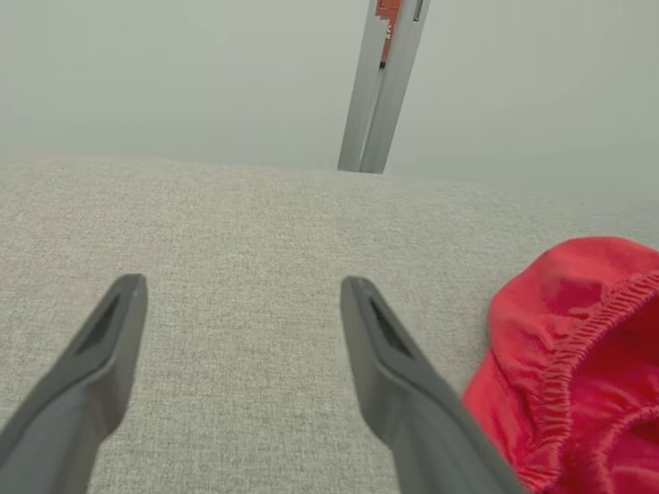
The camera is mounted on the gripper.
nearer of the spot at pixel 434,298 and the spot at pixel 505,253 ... spot at pixel 434,298
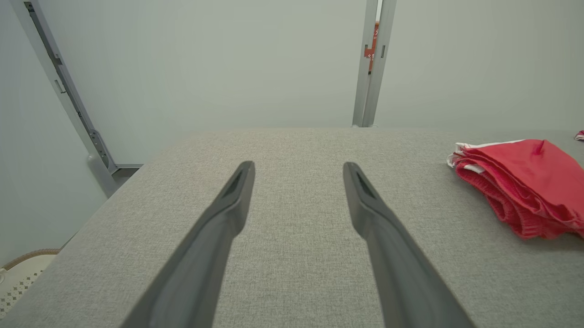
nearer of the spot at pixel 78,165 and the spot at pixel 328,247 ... spot at pixel 328,247
